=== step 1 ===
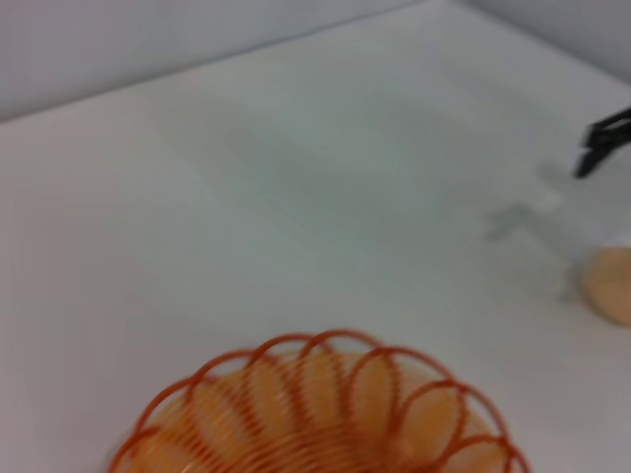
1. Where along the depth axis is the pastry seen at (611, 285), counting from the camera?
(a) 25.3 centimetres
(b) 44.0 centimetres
b
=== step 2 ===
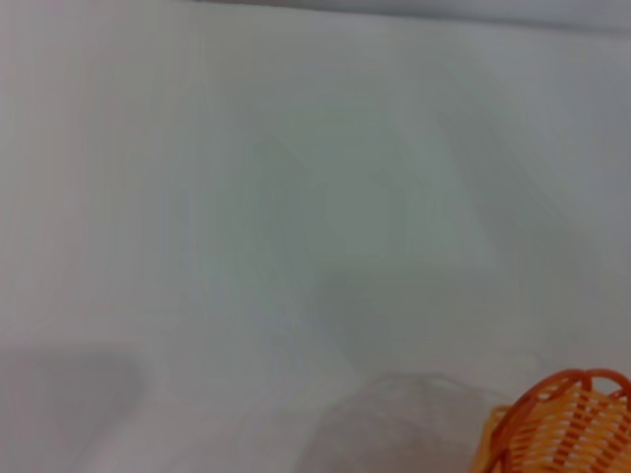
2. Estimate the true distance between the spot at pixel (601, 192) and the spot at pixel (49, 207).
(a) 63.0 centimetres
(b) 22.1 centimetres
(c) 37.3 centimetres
c
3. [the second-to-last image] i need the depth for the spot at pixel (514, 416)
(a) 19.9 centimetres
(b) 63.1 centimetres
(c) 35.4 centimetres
c
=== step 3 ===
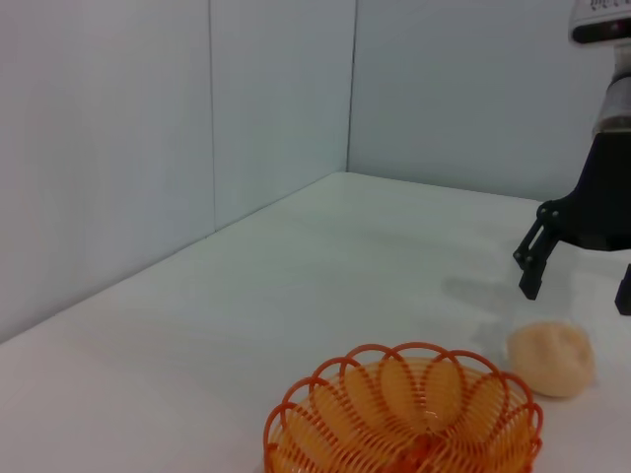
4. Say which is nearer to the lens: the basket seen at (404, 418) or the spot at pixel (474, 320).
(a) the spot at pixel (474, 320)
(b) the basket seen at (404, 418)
b
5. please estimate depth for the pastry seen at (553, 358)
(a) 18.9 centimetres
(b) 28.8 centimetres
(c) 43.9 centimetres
c
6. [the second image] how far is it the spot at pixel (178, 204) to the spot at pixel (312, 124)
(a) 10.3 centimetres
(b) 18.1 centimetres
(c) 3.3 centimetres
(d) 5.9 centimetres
a
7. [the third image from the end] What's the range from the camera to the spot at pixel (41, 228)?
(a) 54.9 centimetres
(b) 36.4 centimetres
b
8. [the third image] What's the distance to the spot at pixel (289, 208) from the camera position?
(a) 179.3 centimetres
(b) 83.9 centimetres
b
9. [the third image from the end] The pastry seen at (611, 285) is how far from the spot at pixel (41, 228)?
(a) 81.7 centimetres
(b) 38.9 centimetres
b
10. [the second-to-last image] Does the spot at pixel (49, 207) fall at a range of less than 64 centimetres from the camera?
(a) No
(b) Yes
b
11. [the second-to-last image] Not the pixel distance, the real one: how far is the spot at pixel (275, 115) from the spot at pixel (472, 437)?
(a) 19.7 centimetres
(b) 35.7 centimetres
a
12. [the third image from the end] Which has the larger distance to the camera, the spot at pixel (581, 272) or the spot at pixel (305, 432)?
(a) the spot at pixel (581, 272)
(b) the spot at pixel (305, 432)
a
